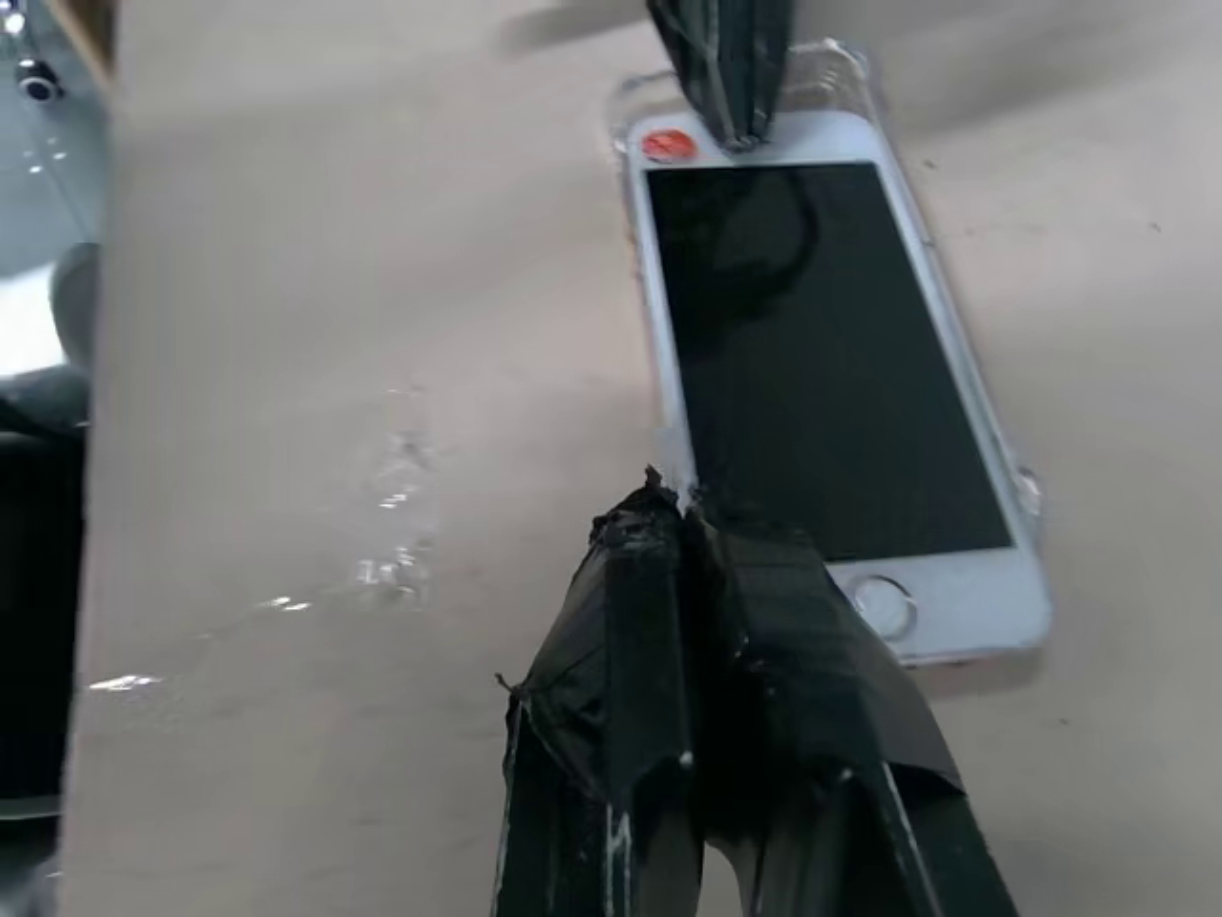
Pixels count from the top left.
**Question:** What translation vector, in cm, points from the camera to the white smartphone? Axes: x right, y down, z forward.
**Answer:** (5.6, 1.3, 12.7)

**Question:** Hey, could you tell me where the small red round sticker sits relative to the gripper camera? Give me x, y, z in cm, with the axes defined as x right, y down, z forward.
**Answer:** (1.5, -6.8, 16.2)

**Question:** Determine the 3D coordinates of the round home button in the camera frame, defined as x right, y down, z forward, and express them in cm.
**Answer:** (4.6, 2.4, 12.3)

